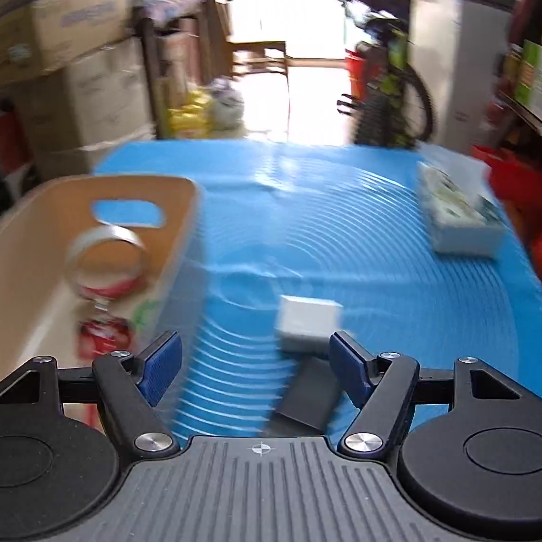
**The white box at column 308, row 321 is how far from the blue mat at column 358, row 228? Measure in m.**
Around 0.178 m, point to point.

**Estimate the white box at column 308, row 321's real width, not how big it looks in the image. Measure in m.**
0.052 m, roughly.

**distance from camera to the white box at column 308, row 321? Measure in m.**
I'd say 0.292 m.

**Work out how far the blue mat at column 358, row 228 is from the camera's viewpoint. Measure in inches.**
Its depth is about 16.7 in.

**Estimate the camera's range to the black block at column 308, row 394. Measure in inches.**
About 9.8 in.

